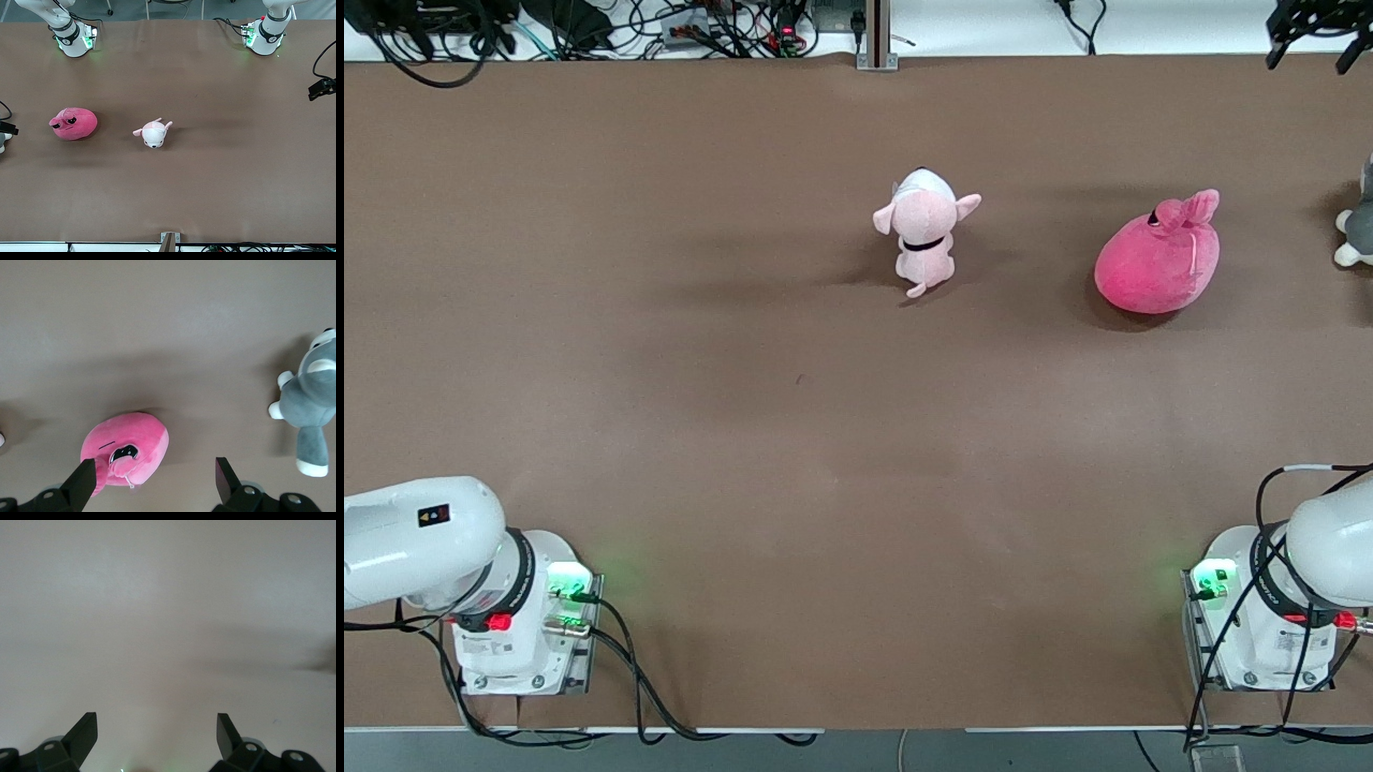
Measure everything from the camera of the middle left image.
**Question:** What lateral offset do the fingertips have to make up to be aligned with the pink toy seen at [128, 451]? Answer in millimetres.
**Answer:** left: 54 millimetres

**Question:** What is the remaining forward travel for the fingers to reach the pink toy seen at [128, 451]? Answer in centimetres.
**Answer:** 16.1 centimetres

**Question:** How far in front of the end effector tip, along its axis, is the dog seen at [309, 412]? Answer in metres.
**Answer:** 0.213 metres

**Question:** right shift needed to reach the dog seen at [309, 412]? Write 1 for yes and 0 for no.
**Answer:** 1

